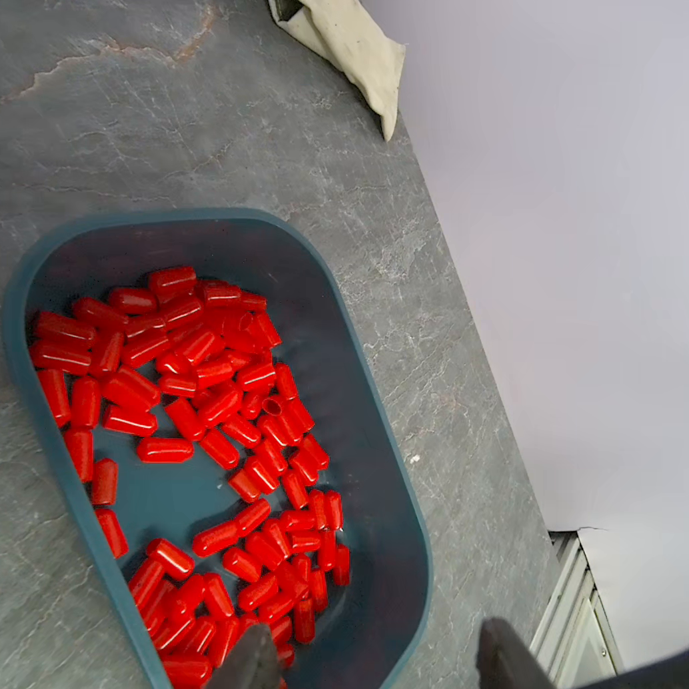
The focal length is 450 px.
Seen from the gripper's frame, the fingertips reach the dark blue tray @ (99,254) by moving 11.6 cm left, 5.1 cm up and 13.6 cm forward.
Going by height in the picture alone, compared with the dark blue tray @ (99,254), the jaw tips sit lower.
